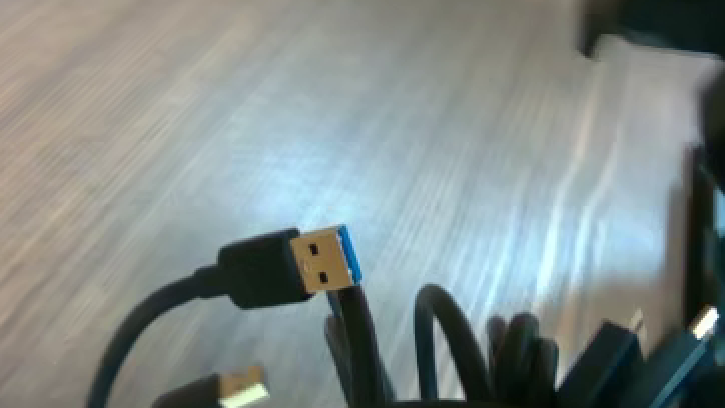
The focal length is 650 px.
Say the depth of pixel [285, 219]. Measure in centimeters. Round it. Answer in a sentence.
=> In camera coordinates, pixel [285, 219] has a depth of 33 centimeters.
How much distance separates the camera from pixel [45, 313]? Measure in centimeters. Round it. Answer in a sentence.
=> The range from the camera to pixel [45, 313] is 25 centimeters.
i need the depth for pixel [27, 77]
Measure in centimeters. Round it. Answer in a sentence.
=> The camera sees pixel [27, 77] at a depth of 30 centimeters.
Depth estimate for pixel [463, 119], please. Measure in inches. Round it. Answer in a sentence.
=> From the viewpoint of this photo, pixel [463, 119] is 17 inches away.
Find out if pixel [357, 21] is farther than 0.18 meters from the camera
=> Yes.
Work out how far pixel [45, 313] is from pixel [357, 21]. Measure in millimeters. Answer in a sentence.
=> The distance from pixel [45, 313] to pixel [357, 21] is 271 millimeters.
